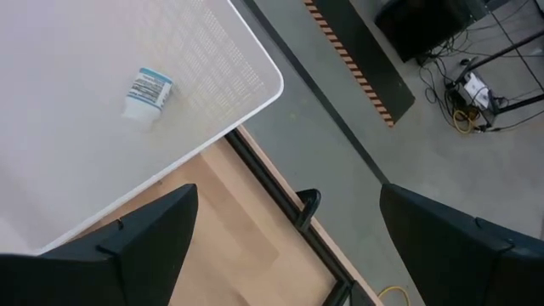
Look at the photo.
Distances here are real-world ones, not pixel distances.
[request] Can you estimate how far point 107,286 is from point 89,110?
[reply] About 0.39 m
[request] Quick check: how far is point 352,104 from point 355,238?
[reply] About 0.88 m
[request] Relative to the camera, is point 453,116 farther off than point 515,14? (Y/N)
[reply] N
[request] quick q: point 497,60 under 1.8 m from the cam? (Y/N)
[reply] N
